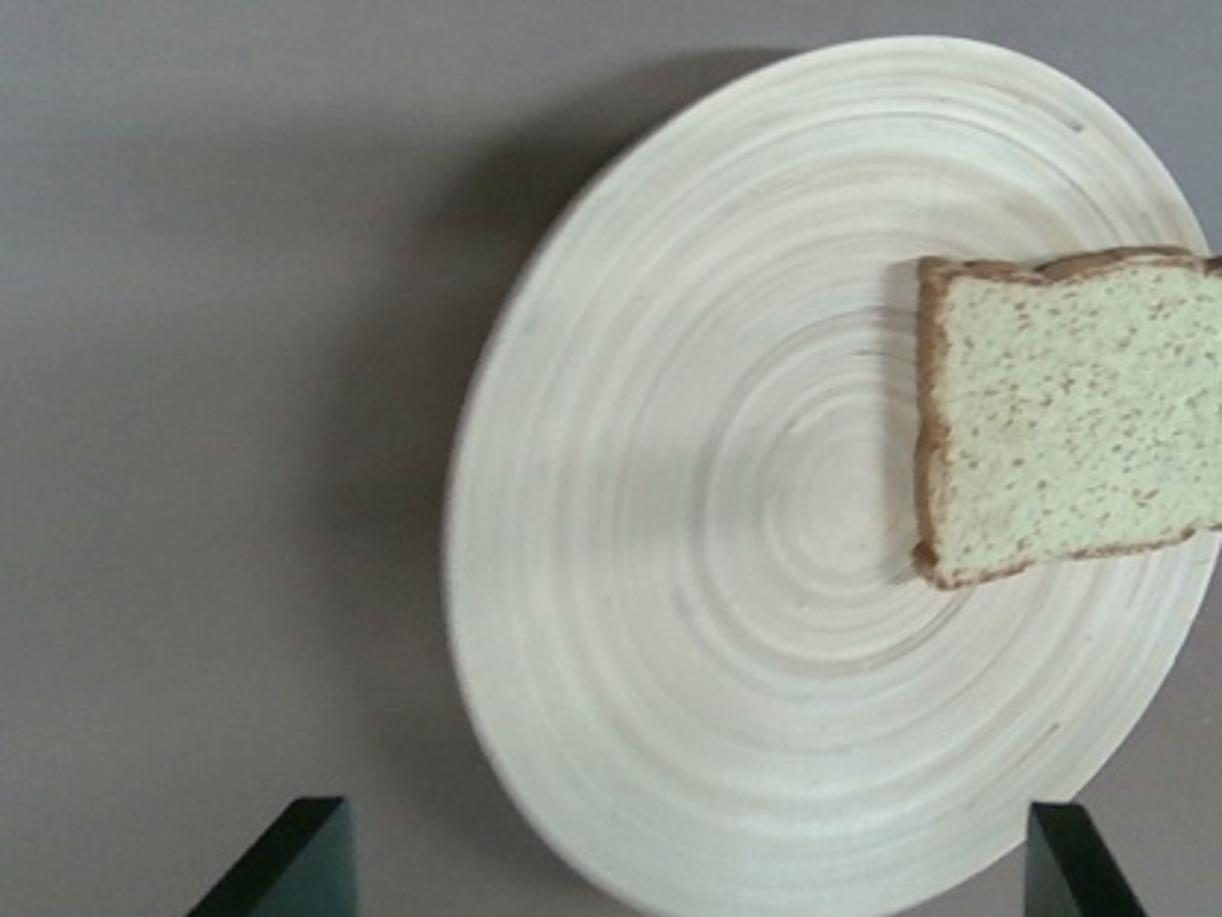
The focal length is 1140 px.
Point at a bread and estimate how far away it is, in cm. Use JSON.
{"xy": [1114, 395], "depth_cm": 40.1}
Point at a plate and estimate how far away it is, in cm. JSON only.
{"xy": [768, 736], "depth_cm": 40.2}
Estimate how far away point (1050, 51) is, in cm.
41.5
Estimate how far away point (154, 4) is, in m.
0.284
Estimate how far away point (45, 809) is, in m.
0.313
